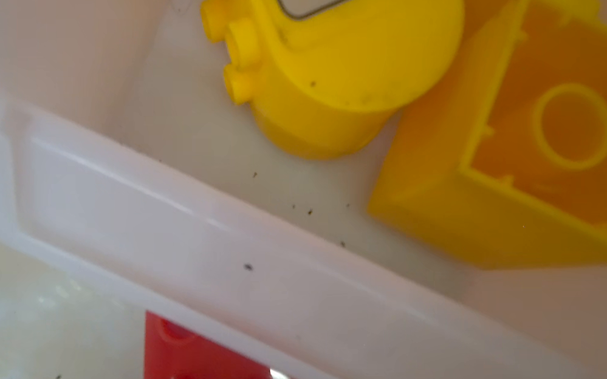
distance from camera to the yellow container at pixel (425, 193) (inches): 3.4
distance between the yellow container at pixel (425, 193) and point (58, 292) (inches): 3.4
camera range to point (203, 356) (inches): 3.0
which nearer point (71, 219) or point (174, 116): point (71, 219)
